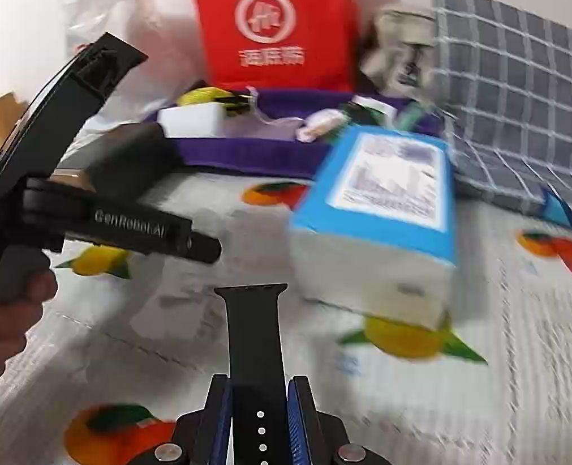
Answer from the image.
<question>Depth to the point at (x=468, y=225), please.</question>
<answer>Roughly 26.5 centimeters</answer>
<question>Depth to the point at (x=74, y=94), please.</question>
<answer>Roughly 13.1 centimeters</answer>
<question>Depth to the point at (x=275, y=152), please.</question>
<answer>Roughly 33.1 centimeters</answer>
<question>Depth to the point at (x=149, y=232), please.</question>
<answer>Roughly 15.0 centimeters</answer>
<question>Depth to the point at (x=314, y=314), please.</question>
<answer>Roughly 20.3 centimeters</answer>
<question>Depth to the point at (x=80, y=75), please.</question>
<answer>Roughly 13.2 centimeters</answer>
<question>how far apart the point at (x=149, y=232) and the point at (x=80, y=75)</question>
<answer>Roughly 8.5 centimeters</answer>
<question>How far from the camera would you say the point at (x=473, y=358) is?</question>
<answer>Roughly 16.8 centimeters</answer>
